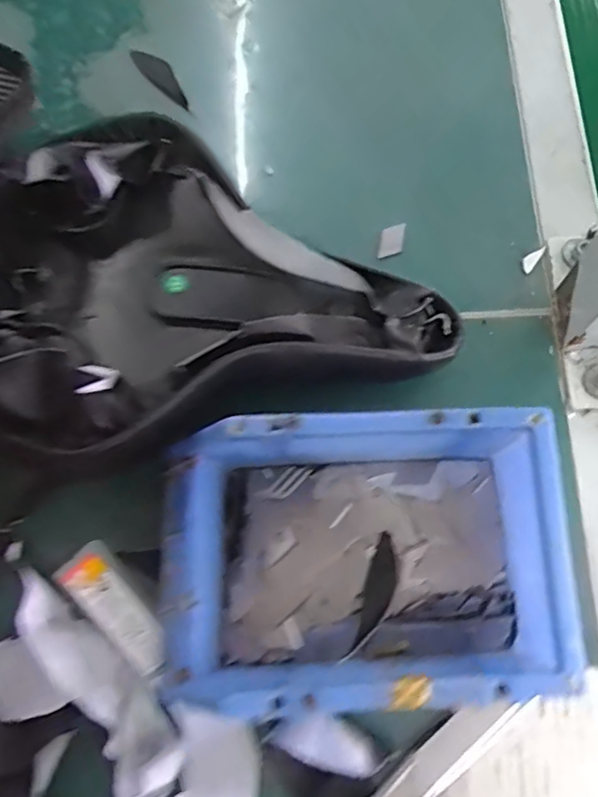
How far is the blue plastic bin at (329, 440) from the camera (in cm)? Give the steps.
Opposite edges: (160, 564), (573, 561)
Physical size ~ 19.0 cm
Size in pixels = sqrt((573 - 160)**2 + (564 - 561)**2) = 413 px
Focal length ~ 610 px
Depth = focal length * physical size / size in pixels = 610 * 19.0 / 413 = 28.1 cm
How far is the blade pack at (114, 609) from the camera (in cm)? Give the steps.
Opposite edges: (58, 568), (158, 675)
Physical size ~ 7.2 cm
Size in pixels = sqrt((158 - 58)**2 + (675 - 568)**2) = 146 px
Depth = focal length * physical size / size in pixels = 610 * 7.2 / 146 = 30.1 cm
